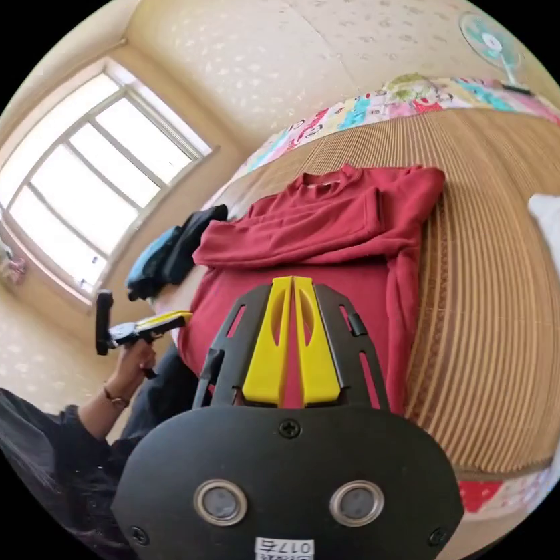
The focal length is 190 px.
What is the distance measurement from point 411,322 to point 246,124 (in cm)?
201.2

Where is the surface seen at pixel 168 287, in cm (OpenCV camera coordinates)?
(-43.8, 2.7, 65.7)

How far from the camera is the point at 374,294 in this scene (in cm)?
17.0

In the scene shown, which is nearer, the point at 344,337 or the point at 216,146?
the point at 344,337

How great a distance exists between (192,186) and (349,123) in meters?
1.410

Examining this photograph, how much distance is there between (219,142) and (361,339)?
6.894ft

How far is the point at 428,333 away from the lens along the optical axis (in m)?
0.127

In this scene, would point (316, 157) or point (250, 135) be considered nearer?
point (316, 157)

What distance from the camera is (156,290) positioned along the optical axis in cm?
71.6

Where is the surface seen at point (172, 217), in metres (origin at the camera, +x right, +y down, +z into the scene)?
(-0.922, -0.534, 1.399)

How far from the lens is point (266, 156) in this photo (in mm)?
953

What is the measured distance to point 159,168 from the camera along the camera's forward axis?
1354 mm

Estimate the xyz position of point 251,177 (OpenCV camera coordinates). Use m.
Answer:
(-0.142, -0.499, 0.830)

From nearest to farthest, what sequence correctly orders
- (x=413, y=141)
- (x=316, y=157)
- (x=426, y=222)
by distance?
(x=426, y=222), (x=413, y=141), (x=316, y=157)

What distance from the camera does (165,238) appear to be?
2.348 ft

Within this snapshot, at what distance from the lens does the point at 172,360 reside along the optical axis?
1.374 feet

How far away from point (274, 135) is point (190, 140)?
0.840m

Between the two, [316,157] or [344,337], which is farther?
[316,157]

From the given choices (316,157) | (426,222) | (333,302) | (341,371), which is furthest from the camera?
(316,157)

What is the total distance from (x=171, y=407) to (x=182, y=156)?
2.030 metres

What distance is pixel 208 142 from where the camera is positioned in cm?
144.8

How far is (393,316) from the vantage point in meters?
0.136

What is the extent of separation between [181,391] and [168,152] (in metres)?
1.992
